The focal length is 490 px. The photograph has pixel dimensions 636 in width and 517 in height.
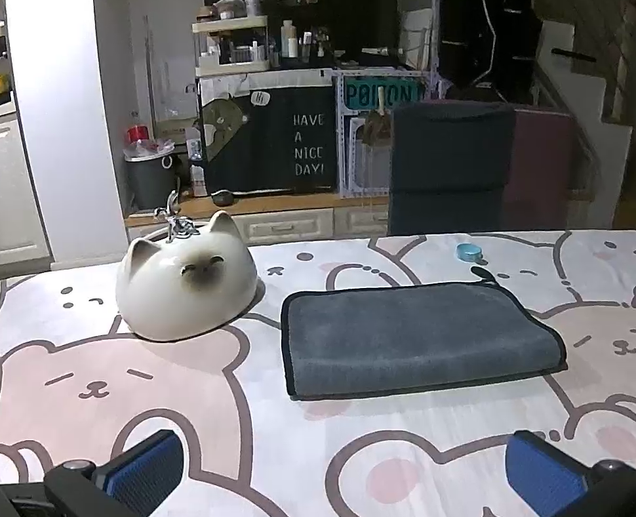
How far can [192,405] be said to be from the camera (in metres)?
0.460

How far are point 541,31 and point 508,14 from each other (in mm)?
201

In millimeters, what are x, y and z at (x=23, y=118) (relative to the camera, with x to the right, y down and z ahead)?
(-1352, -685, 1909)

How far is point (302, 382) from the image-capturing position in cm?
45.7

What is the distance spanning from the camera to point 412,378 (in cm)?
46.4

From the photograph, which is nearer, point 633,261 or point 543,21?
point 633,261

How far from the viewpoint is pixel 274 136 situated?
7.257 feet

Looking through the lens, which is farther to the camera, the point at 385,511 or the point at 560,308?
the point at 560,308

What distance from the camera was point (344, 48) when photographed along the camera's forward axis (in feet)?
7.661

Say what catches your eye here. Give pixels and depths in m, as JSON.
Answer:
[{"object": "white cat-shaped ceramic bowl", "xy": [189, 285], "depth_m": 0.537}, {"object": "dark grey towel", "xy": [421, 338], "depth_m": 0.524}, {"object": "dark chair", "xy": [451, 167], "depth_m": 1.358}, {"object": "table", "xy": [97, 393], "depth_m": 0.475}]

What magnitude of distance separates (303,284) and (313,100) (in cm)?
166.7

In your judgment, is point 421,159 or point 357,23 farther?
point 357,23

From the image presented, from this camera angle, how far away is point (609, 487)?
7.4 centimetres

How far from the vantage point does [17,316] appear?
0.612 metres

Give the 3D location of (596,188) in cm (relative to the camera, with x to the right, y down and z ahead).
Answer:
(150.9, -42.5, 236.4)

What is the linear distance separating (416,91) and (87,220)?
1.649 meters

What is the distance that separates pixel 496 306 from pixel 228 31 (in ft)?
6.301

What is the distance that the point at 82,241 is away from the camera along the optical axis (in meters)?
2.243
